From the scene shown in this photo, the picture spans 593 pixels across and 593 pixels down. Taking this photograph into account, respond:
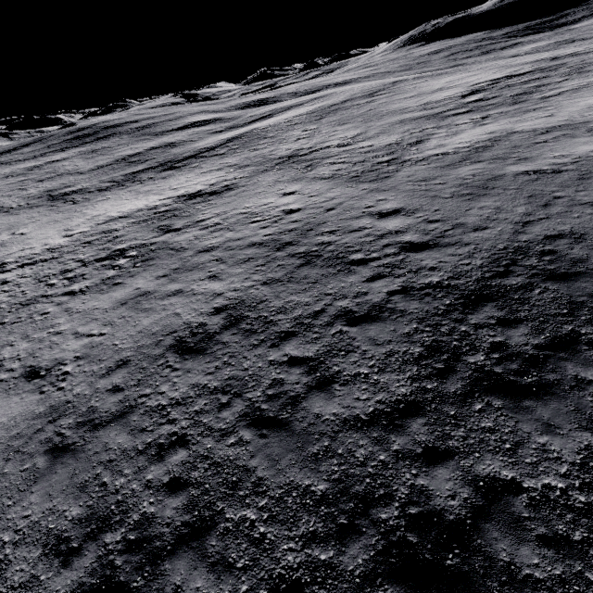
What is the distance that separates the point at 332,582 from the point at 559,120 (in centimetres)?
2293

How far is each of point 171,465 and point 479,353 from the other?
813 centimetres

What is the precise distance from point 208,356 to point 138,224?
57.3ft

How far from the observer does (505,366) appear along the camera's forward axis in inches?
280

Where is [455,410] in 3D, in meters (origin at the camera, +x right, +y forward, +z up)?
(3.58, 6.68, -2.58)

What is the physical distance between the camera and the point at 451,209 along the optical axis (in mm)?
12391

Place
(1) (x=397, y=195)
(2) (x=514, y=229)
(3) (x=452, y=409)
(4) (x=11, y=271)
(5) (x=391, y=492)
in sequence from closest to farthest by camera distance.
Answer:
1. (5) (x=391, y=492)
2. (3) (x=452, y=409)
3. (2) (x=514, y=229)
4. (1) (x=397, y=195)
5. (4) (x=11, y=271)

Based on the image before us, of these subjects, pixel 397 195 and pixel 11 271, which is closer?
pixel 397 195

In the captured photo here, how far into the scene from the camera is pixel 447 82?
3503 centimetres

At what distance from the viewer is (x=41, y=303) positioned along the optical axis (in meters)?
15.3

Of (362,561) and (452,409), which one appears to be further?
(452,409)

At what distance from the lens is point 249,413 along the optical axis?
781cm

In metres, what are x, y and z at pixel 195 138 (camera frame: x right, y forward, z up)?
(-17.91, 52.81, 28.14)

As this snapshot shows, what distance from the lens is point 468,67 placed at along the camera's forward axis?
44.3 meters

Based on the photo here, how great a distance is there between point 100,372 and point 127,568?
6.11 m

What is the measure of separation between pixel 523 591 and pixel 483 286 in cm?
688

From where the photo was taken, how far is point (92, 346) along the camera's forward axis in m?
11.4

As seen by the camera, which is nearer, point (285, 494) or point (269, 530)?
point (269, 530)

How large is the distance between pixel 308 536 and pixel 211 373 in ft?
16.2

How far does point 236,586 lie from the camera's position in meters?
5.39

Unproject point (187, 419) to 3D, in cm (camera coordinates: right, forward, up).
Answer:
(-297, 809, -335)

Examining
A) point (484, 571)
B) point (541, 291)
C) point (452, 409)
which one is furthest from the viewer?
point (541, 291)

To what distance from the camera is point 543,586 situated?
459cm
